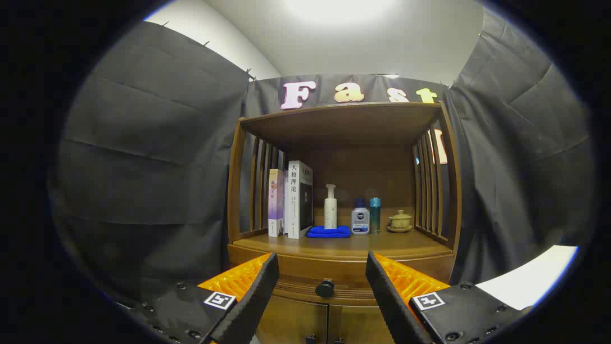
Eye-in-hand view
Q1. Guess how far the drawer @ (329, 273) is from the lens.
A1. 32.2 cm.

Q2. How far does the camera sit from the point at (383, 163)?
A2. 68.3 cm.

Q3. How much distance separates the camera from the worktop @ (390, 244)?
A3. 40.2 cm.

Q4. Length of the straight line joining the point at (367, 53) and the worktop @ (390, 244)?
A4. 308.3 cm.

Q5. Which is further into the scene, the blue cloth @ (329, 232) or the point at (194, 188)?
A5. The point at (194, 188).

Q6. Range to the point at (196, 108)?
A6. 98.8 cm.

